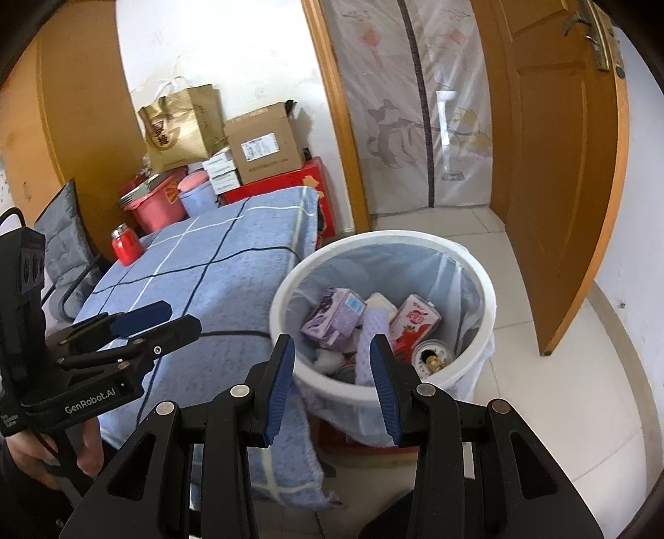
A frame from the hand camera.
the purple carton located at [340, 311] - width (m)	0.05
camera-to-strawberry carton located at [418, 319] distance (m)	0.31
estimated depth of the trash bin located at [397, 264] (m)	0.36
